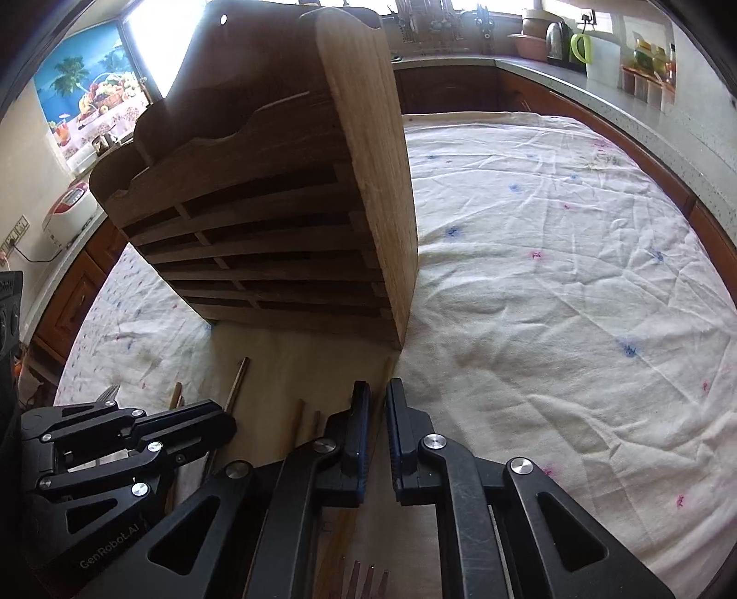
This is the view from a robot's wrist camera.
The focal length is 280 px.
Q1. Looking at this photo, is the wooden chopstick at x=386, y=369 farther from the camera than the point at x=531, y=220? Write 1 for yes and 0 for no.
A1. 0

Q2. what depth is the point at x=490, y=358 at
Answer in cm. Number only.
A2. 12.5

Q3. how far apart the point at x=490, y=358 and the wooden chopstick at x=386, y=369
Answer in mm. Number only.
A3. 50

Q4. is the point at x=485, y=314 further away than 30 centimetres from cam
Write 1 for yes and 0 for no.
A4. 0

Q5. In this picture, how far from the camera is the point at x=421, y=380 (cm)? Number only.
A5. 12.7

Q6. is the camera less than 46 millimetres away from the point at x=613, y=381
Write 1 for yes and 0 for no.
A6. 0

